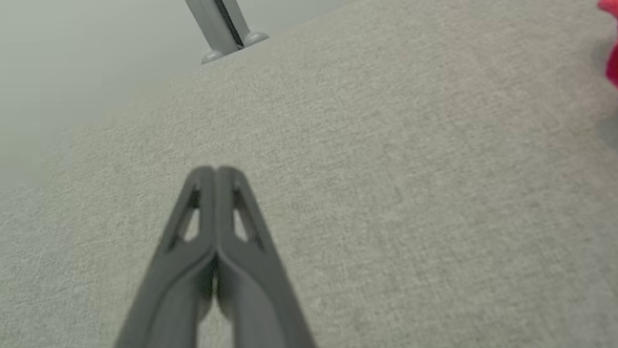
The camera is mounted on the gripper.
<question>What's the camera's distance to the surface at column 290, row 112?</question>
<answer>28.4 cm</answer>
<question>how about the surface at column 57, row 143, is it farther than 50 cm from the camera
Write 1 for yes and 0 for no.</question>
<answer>0</answer>
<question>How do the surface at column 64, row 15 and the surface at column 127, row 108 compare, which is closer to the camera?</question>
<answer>The surface at column 127, row 108</answer>
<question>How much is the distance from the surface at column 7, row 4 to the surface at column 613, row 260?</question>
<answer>72.3 cm</answer>
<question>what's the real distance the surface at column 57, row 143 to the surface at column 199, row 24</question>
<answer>34.1 cm</answer>
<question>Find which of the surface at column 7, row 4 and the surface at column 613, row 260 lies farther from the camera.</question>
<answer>The surface at column 7, row 4</answer>
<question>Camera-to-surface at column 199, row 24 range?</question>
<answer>65.5 cm</answer>
